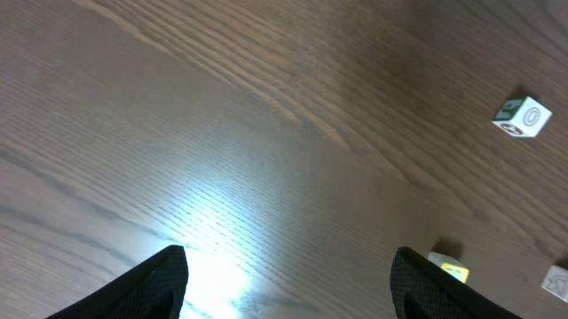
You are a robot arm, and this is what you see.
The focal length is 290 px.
The white cube seen at (x=521, y=119) sits 288 mm from the camera.
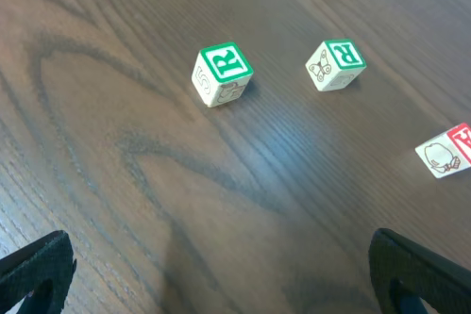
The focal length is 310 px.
The white cube seen at (x=455, y=150) sits 230 mm from the camera.
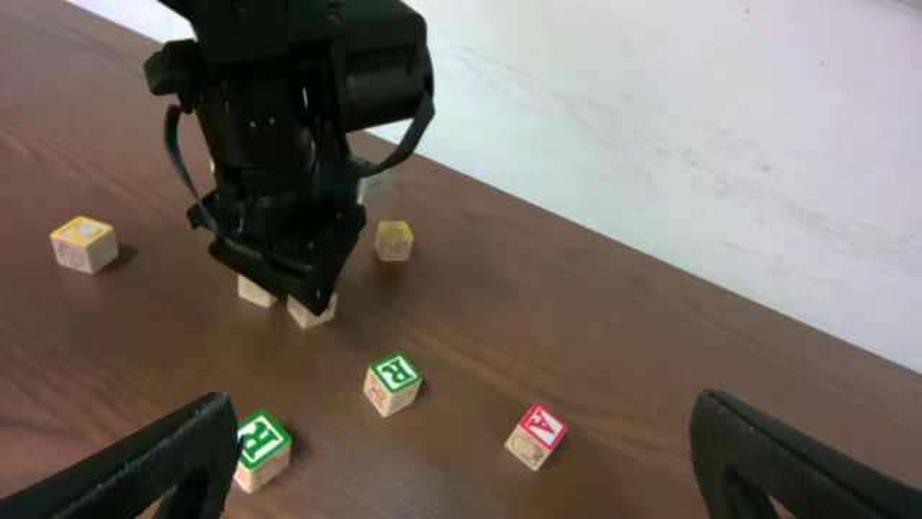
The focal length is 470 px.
The cube seen at (x=84, y=244) sits 358 mm from the camera.
